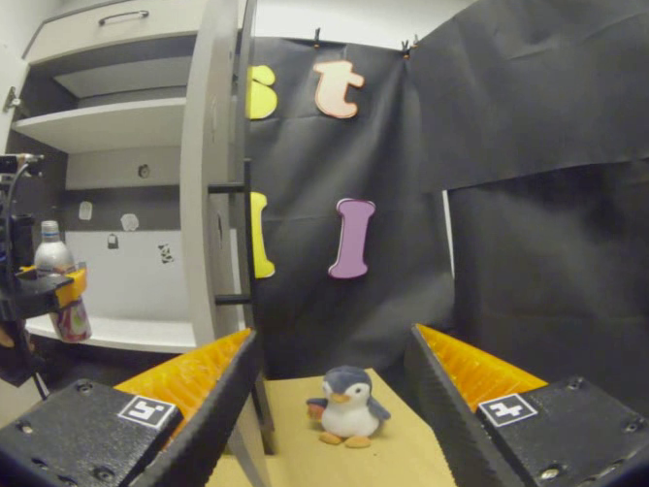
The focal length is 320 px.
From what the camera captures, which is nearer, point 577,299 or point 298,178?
point 577,299

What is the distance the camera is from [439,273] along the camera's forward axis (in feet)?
3.665

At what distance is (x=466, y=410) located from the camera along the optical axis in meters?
0.077

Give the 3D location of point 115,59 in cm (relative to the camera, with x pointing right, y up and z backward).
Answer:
(-44.5, 41.6, -42.2)

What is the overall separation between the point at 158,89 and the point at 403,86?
3.054 ft

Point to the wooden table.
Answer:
(336, 484)

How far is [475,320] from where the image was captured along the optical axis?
0.891 metres

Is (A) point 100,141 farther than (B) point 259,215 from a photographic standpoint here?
No

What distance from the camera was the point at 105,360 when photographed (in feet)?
1.930

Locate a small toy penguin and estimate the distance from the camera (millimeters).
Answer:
(345, 406), 592 millimeters

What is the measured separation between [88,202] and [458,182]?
104.1 cm

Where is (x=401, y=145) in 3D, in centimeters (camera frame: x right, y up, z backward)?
(29.2, 41.8, -109.1)

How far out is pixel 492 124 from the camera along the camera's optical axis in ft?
2.333

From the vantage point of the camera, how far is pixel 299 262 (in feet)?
3.393

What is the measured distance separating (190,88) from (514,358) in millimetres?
998

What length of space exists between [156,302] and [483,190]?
93.1 cm

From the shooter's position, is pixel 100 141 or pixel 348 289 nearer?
pixel 100 141

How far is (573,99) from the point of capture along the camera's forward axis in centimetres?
44.4

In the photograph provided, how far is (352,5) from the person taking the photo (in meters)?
1.214

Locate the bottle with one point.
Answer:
(52,256)
